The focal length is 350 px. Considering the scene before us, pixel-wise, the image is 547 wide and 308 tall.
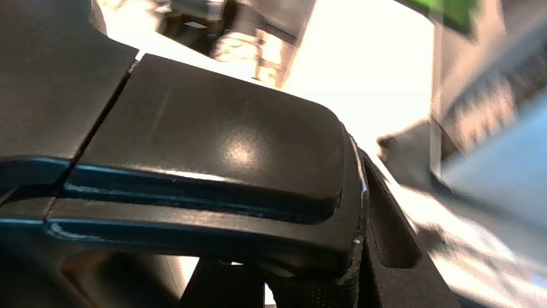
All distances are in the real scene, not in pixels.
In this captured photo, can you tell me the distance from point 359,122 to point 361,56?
6.60 inches

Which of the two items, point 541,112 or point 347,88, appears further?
point 347,88

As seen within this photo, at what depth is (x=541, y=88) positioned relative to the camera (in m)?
0.39

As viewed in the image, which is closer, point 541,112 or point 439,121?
point 541,112

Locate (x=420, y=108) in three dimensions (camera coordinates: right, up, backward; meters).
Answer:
(0.259, 0.079, -0.623)

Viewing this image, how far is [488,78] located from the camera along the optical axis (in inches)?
19.09

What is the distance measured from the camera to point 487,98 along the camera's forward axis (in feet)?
1.57

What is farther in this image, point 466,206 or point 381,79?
point 381,79

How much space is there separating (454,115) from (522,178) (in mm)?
132

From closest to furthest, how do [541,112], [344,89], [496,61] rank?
[541,112], [496,61], [344,89]

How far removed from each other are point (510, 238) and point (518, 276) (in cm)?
5.3

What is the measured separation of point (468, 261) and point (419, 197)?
103mm

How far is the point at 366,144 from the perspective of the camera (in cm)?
52.3

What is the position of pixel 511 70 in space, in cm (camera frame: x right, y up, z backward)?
(30.4, 10.6, -44.9)

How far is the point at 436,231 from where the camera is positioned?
0.47 metres

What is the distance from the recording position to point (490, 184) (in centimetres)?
48.3

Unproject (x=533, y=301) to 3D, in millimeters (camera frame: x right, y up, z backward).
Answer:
(348, -197, -458)

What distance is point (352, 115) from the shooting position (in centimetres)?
55.4

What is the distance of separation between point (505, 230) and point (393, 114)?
23.9 centimetres

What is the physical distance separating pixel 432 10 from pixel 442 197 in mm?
503

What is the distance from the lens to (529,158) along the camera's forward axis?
0.43 m

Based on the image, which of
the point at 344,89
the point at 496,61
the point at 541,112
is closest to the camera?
the point at 541,112

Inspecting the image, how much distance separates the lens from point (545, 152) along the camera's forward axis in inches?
16.58
